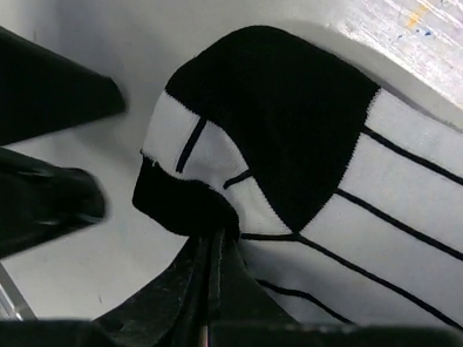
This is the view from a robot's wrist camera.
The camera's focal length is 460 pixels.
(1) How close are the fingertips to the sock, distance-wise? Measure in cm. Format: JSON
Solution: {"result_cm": 5.8}
